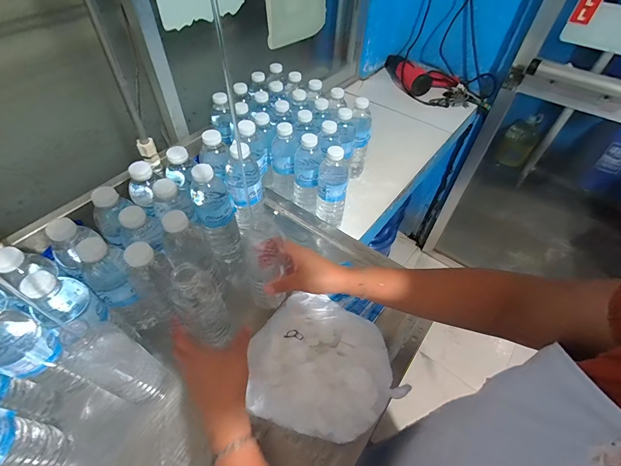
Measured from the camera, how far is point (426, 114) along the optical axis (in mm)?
1033

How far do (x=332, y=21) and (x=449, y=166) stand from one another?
74.3 centimetres

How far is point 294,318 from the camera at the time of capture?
1.578ft

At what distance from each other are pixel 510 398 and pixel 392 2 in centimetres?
121.4

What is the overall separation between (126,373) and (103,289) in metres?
0.114

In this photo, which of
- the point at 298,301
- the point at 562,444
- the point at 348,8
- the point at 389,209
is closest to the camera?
the point at 562,444

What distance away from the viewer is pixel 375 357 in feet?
1.501

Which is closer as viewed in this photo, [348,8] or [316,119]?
[316,119]

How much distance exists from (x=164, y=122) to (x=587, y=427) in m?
0.800

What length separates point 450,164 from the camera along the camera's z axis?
4.484ft

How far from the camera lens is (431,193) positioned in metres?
1.520

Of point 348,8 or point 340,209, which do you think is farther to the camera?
point 348,8

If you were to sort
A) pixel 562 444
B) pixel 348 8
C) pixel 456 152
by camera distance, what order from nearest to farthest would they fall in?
pixel 562 444
pixel 348 8
pixel 456 152

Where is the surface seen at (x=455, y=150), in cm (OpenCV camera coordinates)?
(60.4, -34.3, 131.9)

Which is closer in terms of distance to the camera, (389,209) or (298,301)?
(298,301)

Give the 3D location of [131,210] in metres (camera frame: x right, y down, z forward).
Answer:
(-0.241, -0.030, 0.426)

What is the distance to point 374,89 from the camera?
45.09 inches

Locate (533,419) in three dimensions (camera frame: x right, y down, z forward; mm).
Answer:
(169, 141, 240)

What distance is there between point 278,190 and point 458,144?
91.9cm

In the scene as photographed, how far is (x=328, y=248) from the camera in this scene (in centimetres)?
65.8

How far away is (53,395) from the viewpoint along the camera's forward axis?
46.1 cm

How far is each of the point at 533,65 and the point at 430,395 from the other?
1253mm

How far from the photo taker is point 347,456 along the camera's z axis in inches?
16.77
